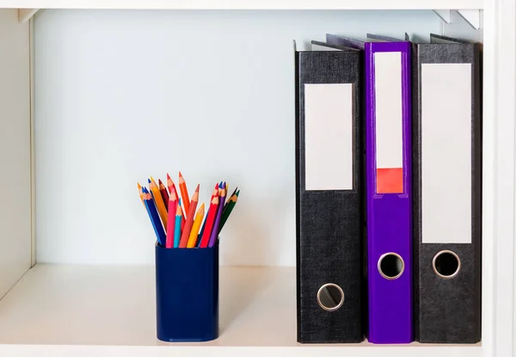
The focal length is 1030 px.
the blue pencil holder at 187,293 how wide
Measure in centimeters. 6.7 centimeters.
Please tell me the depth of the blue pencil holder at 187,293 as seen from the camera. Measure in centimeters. 111.7 centimeters.
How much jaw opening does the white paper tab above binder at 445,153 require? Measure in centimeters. 5.1 centimeters.
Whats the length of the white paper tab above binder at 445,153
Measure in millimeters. 188 millimeters.
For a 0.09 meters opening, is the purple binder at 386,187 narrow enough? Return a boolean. True
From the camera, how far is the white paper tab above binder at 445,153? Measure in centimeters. 108.5 centimeters.
